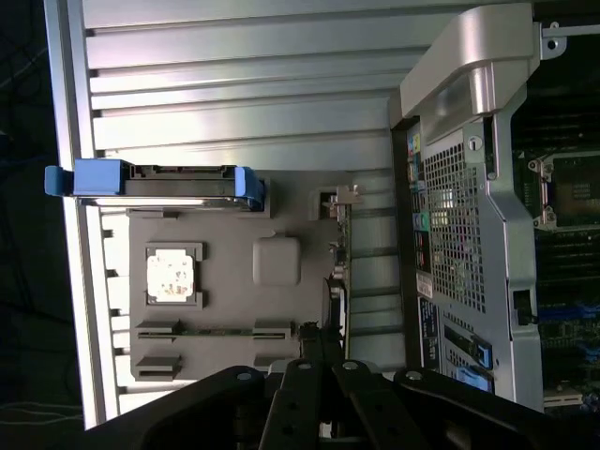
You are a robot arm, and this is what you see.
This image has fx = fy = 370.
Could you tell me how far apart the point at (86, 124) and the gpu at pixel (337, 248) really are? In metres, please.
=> 0.278 m.
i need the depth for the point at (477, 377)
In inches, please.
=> 9.3 in.
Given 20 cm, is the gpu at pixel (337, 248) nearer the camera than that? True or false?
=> False.
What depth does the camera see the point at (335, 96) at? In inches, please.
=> 14.5 in.
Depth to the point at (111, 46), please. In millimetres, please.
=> 365 mm.
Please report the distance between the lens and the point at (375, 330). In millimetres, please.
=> 375 mm.
